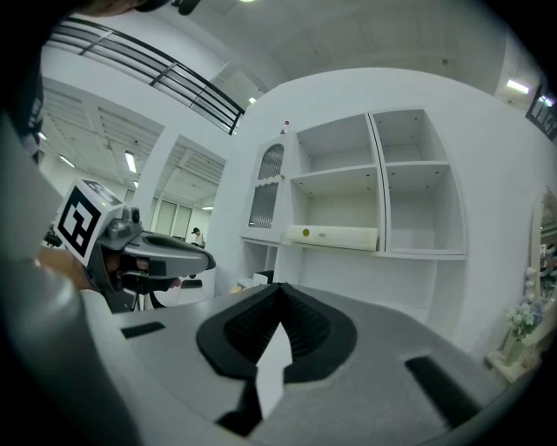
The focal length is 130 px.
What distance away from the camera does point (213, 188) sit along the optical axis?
3455 mm

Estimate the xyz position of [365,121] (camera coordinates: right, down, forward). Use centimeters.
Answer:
(42.0, -48.7, 50.1)

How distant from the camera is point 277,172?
2.269 feet

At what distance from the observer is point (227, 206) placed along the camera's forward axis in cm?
141.6

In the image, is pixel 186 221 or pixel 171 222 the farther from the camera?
pixel 186 221

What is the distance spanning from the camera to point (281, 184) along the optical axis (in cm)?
64.5

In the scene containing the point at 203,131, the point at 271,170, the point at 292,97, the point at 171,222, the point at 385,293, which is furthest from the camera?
the point at 171,222

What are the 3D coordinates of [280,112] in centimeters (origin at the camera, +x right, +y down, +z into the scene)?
(-0.5, -125.4, 130.9)

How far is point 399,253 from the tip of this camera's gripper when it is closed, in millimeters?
420

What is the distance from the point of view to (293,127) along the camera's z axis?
1085 mm

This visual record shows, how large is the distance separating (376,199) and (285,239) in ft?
1.562

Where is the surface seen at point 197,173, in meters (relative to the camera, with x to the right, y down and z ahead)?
(-1.924, -1.042, 2.663)

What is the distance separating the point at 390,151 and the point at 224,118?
267.4 centimetres

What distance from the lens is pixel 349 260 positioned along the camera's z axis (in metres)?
0.601

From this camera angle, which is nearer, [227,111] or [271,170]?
[271,170]

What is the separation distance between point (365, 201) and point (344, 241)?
1.205ft

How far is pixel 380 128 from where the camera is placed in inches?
19.47

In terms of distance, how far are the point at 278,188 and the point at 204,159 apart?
7.288 ft

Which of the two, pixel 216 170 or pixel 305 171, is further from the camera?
pixel 216 170

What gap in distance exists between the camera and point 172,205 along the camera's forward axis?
17.424ft

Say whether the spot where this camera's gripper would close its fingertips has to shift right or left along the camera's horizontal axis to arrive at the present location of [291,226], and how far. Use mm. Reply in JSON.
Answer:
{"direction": "right", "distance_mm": 50}

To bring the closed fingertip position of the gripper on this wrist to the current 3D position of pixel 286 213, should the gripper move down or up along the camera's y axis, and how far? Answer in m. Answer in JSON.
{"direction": "up", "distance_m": 0.076}

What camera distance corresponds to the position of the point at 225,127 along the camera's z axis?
2048 mm

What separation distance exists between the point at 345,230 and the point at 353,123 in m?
0.573

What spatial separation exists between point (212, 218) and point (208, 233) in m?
0.211

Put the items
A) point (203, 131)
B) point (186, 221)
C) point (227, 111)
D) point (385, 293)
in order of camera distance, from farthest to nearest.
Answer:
point (186, 221) → point (227, 111) → point (203, 131) → point (385, 293)

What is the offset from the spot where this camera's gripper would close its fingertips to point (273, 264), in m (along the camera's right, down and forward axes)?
(-0.042, 0.254, 0.748)
